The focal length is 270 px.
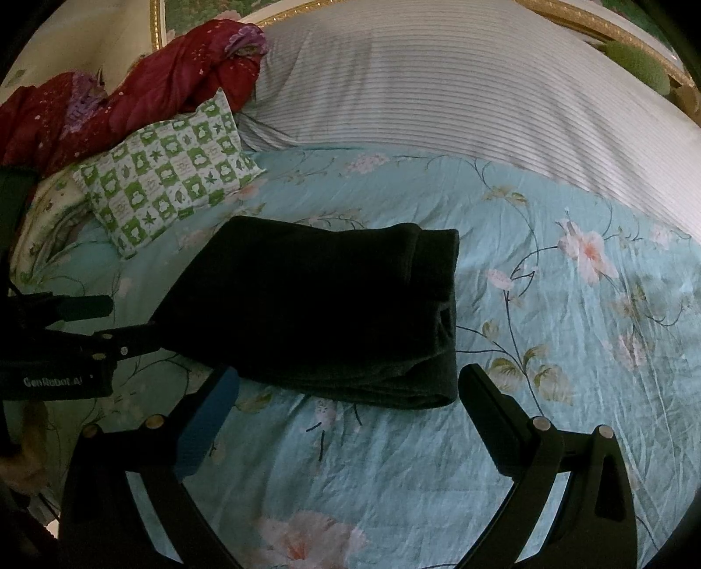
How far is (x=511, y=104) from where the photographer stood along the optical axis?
0.29 meters

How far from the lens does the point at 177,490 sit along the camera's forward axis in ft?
0.14

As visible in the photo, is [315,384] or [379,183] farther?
[379,183]

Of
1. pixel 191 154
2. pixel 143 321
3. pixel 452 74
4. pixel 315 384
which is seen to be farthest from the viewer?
pixel 191 154

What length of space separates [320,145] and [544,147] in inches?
17.02

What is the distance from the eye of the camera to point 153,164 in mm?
341

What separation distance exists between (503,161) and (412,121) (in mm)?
172

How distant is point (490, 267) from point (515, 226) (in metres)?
0.09

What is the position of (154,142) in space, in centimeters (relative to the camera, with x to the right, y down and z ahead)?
(-34.8, -26.6, 33.5)

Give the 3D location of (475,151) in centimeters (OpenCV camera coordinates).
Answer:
(21.4, -23.7, 37.9)

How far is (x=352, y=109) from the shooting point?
0.42 metres

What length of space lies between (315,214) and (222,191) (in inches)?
9.12

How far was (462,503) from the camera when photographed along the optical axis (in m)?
0.12

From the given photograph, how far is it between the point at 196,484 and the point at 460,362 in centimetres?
21.3

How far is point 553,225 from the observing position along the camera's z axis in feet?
0.92

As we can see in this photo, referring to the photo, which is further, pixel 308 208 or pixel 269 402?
pixel 308 208

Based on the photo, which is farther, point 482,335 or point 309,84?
point 309,84

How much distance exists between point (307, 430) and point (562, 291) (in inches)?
10.83

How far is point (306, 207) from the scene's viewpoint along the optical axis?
1.206ft

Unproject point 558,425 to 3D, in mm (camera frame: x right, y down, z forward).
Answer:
(151, 97, 132)

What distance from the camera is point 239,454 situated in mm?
148

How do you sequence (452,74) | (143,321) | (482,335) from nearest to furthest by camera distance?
(482,335) → (143,321) → (452,74)

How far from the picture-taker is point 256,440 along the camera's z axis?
0.15 meters
